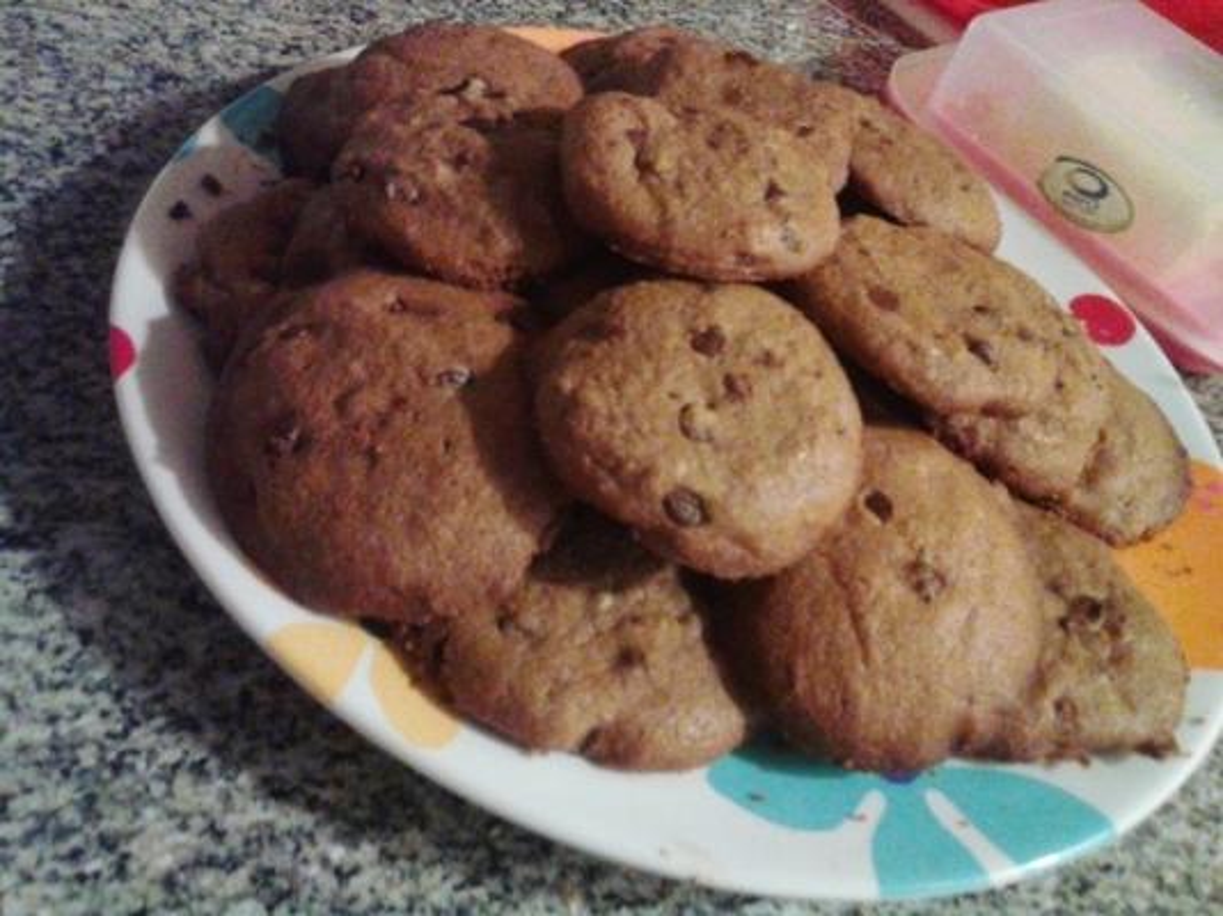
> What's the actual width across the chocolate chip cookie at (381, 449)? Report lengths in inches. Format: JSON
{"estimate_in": 3.0}
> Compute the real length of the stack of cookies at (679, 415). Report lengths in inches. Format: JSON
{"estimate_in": 9.2}
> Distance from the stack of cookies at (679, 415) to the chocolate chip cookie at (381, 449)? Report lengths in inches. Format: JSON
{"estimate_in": 2.5}
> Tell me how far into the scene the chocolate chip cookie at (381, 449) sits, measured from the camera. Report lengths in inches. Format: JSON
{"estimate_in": 15.2}
